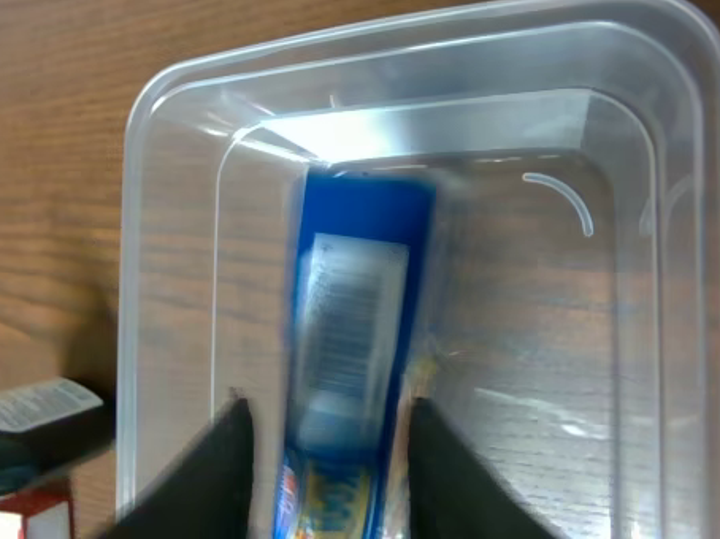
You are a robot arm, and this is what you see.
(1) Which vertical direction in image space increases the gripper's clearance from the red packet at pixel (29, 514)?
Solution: up
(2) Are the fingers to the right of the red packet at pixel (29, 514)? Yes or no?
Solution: yes
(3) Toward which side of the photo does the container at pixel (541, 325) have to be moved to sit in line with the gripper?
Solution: left
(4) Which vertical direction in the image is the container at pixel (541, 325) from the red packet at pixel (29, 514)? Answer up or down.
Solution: up
